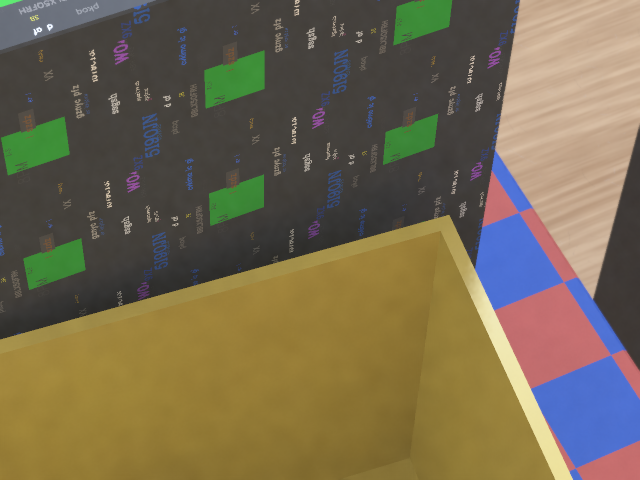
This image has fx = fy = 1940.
### I'm trying to tell which is farther from the camera, the surface at (x=212, y=35) or the surface at (x=634, y=182).
1) the surface at (x=634, y=182)
2) the surface at (x=212, y=35)
1

### How far does the surface at (x=159, y=430) lie from the point of view of this shot?
1) 352 millimeters
2) 2897 millimeters
3) 1435 millimeters
4) 710 millimeters
4

### Compute the depth of the surface at (x=35, y=370) in camera coordinates.
1) 2400 millimeters
2) 648 millimeters
3) 337 millimeters
4) 1247 millimeters
2

### Depth to the surface at (x=53, y=429), please.
1) 2633 millimeters
2) 5169 millimeters
3) 684 millimeters
4) 1342 millimeters
3

